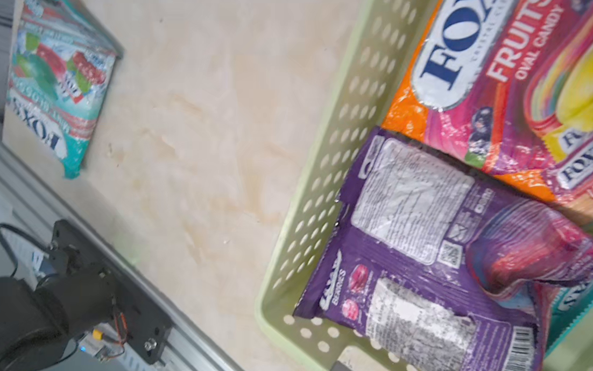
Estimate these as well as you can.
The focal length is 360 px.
The image puts the point at (279,257) at a depth of 241 mm.
The depth of the point at (523,32) is 179 mm.
In this image, the depth of the point at (135,41) is roughly 390 mm.
The point at (348,166) is at a depth of 259 mm.
